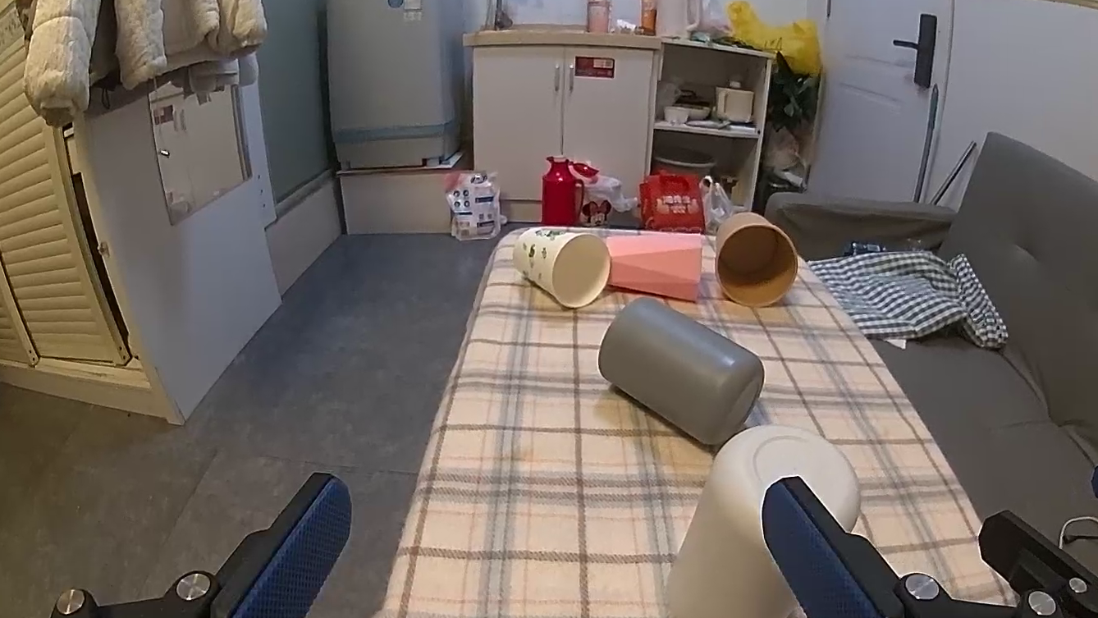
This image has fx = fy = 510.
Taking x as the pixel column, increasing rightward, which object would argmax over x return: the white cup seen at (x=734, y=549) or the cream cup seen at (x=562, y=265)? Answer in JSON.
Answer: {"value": "the white cup"}
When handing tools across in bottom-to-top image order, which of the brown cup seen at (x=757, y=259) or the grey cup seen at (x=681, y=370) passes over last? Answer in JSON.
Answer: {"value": "the brown cup"}
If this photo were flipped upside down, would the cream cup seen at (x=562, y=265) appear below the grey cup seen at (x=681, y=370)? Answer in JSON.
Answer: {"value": "yes"}
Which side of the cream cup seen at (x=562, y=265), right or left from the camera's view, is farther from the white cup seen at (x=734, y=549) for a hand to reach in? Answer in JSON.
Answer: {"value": "left"}
